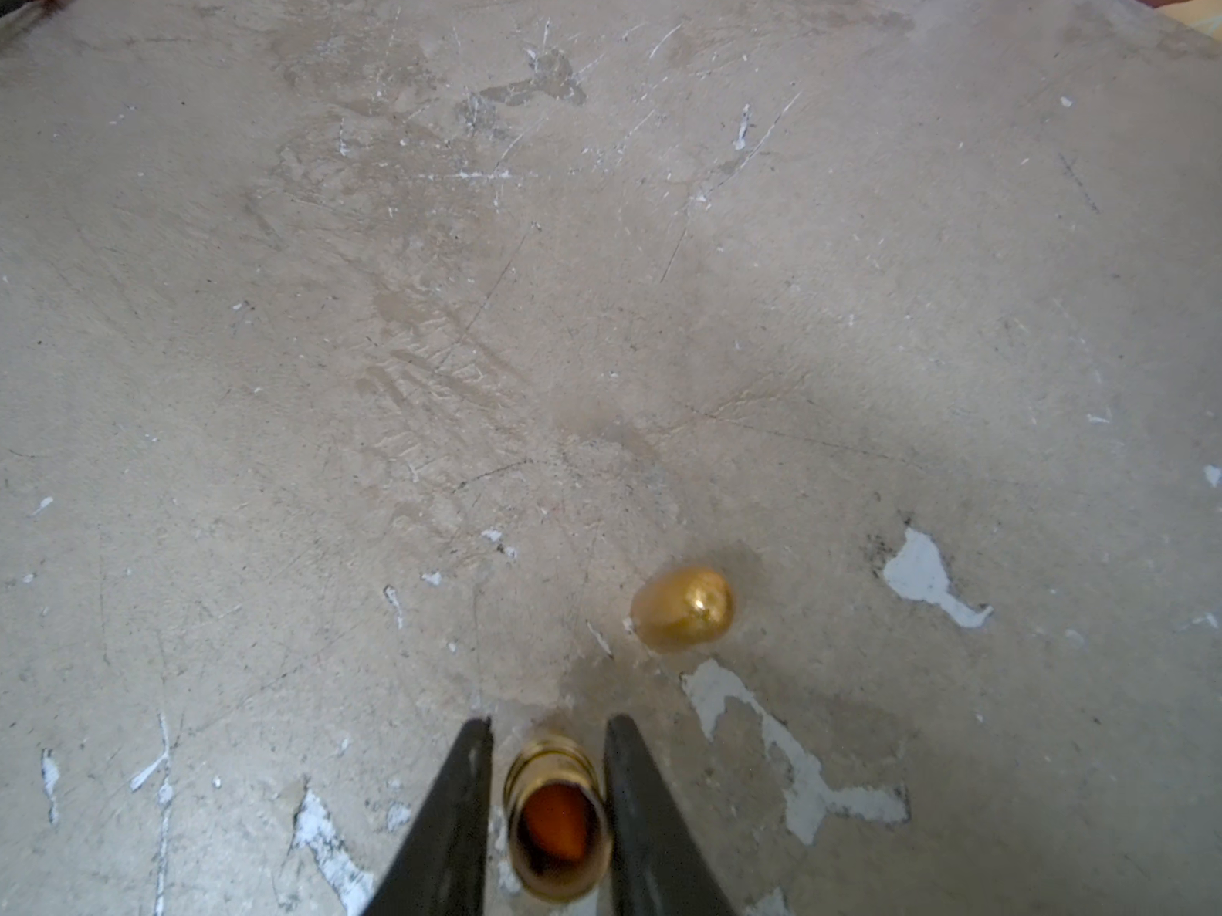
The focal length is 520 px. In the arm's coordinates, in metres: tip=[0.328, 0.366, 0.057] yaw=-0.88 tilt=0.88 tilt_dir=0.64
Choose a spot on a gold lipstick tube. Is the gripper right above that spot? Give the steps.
Gold lipstick tube: pixel (555, 823)
Going straight down, the gripper lands at: (547, 748)
Offset right in the image ≈ 0.001 m
Offset up in the image ≈ -0.008 m
Image right, in the arm's axes = (cos(yaw), sin(yaw)) = (cos(-0.88), sin(-0.88)) = (0.637, -0.771)
Image up, in the arm's axes = (-sin(yaw), cos(yaw)) = (0.771, 0.637)
Move = offset right · image right + offset up · image up = 0.001 · (0.637, -0.771) + (-0.008) · (0.771, 0.637) = (-0.006, -0.006) m
New position = tip + move = (0.328, 0.366) + (-0.006, -0.006) = (0.322, 0.360) m
Distance to move = √((-0.006)² + (-0.006)²) = 0.008 m
Lined up (within 0.02 m)? 0.008 < 0.02, so yes
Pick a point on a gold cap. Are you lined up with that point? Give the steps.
Gold cap: pixel (682, 606)
Going straight down, the gripper lands at: (547, 748)
Offset right in the image ≈ 0.030 m
Offset up in the image ≈ 0.026 m
Image right, in the arm's axes = (cos(yaw), sin(yaw)) = (cos(-0.88), sin(-0.88)) = (0.637, -0.771)
Image up, in the arm's axes = (-sin(yaw), cos(yaw)) = (0.771, 0.637)
Move = offset right · image right + offset up · image up = 0.030 · (0.637, -0.771) + 0.026 · (0.771, 0.637) = (0.039, -0.007) m
New position = tip + move = (0.328, 0.366) + (0.039, -0.007) = (0.367, 0.359) m
Distance to move = √(0.039² + (-0.007)²) = 0.040 m
Lined up (within 0.02 m)? 0.040 ≥ 0.02, so no
